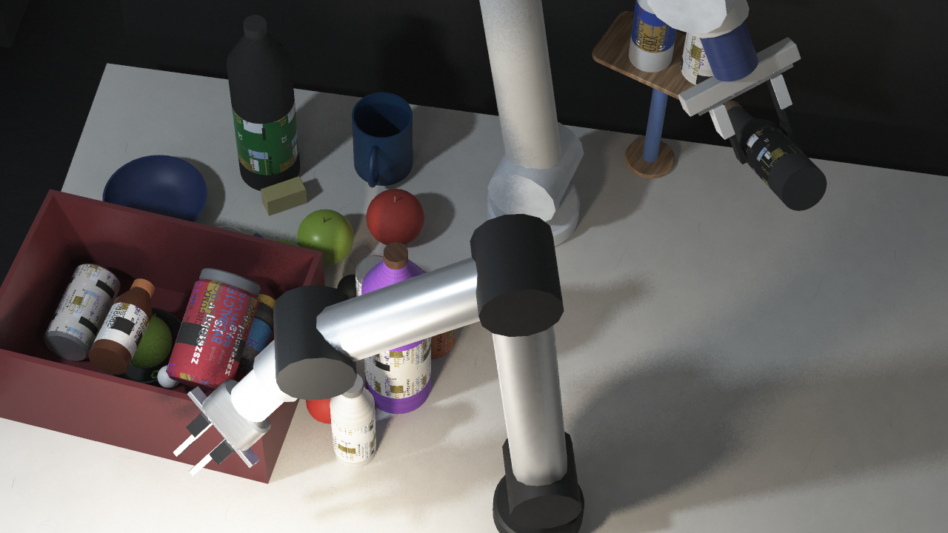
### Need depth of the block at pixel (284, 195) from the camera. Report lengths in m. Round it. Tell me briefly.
Estimated at 2.7 metres.

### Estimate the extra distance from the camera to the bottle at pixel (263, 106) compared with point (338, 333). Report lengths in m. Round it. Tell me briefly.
0.5 metres, approximately.

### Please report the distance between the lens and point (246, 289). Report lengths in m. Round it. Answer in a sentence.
The depth is 2.4 metres.

